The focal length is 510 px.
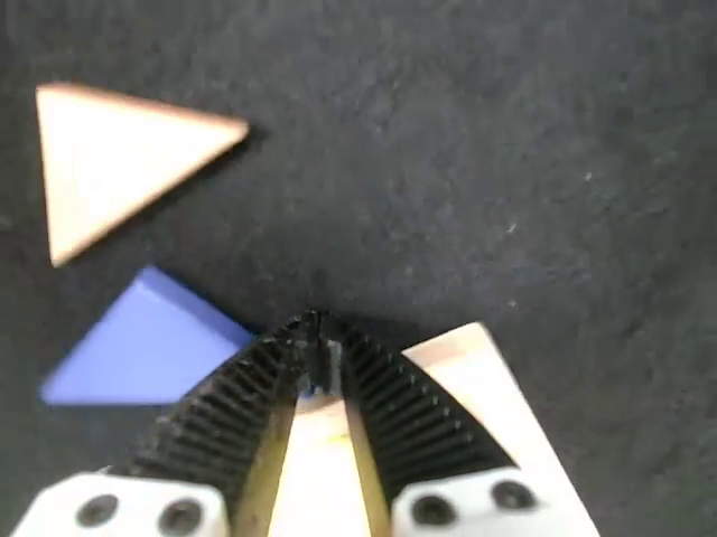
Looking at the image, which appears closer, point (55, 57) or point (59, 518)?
point (59, 518)

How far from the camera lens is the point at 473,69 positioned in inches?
3.72

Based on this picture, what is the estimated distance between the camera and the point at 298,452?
0.139 metres

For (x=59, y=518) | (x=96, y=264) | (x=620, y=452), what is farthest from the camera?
(x=620, y=452)

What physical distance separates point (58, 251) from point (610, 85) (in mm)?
117

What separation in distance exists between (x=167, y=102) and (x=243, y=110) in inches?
0.58

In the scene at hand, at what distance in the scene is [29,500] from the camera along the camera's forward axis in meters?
0.157

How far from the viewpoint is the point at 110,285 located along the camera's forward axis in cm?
11.9

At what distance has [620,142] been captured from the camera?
10.0 centimetres

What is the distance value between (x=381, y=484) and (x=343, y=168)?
60 mm

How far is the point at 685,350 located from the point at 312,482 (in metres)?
0.102

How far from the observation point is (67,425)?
141 millimetres

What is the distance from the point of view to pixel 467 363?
124mm

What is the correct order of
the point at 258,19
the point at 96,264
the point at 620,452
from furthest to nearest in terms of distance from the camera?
the point at 620,452, the point at 96,264, the point at 258,19

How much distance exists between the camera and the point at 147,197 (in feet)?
0.345

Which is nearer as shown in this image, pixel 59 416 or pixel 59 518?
pixel 59 518

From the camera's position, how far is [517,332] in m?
0.122

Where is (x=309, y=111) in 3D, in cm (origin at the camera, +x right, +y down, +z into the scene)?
(-0.8, -2.9, 9.9)

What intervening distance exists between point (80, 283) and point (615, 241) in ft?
0.396

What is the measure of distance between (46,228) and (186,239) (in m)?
0.031

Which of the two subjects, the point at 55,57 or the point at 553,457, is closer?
the point at 55,57

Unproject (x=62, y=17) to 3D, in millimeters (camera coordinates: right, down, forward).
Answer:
(-53, -44, 92)

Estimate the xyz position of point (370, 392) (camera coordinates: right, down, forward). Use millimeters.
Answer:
(4, 26, 102)
